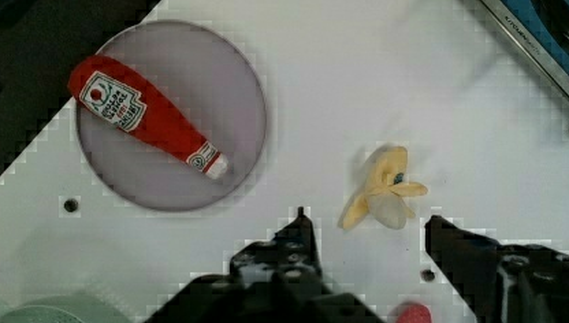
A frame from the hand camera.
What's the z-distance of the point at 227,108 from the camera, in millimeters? 570 millimeters.
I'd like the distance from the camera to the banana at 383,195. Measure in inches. 22.5 inches.
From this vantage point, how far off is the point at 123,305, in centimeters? 57.5 centimeters.
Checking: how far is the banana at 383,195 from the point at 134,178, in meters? 0.333 meters.
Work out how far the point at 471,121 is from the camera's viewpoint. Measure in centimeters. 58.2 centimeters.
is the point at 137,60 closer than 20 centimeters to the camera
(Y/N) N.
